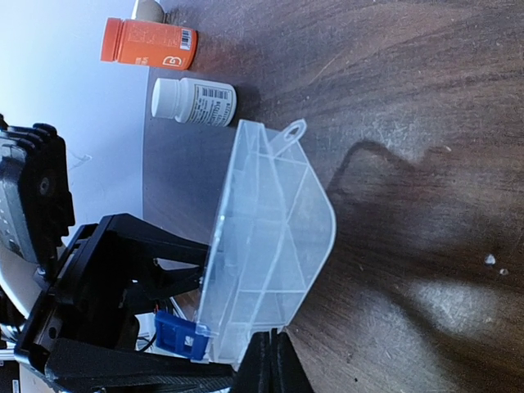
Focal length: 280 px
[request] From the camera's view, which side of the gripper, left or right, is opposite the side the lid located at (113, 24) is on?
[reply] right
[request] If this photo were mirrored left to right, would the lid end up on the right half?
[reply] yes
